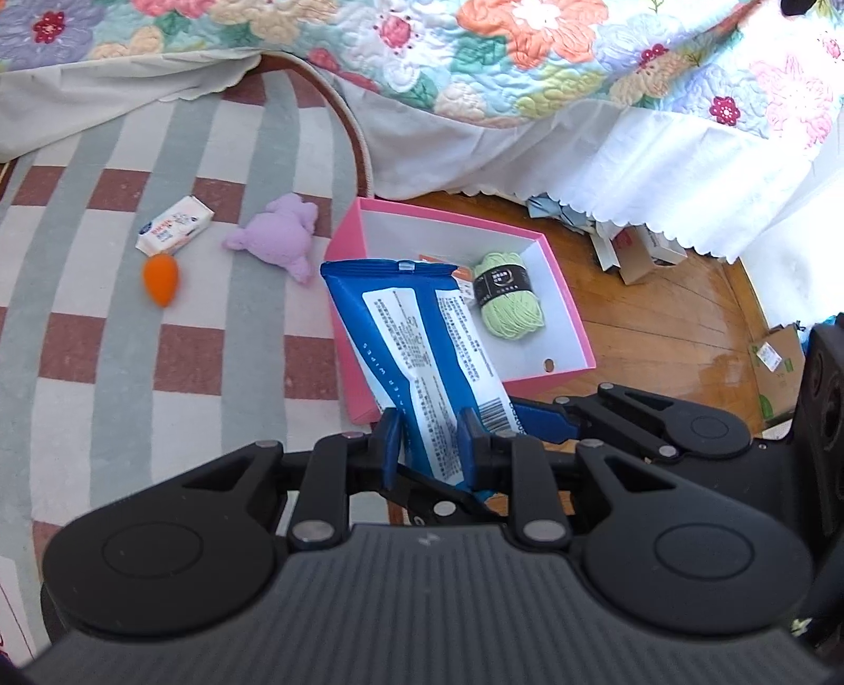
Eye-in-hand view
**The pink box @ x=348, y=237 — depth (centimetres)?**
about 37.9 centimetres

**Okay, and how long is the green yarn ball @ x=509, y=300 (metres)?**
about 0.123 metres

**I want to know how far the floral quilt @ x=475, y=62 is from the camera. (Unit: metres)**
about 0.392 metres

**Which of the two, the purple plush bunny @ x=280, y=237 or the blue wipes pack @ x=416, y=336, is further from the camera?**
the purple plush bunny

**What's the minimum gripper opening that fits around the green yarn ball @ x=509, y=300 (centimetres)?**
about 7.8 centimetres

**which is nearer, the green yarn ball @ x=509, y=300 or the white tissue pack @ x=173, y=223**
the white tissue pack

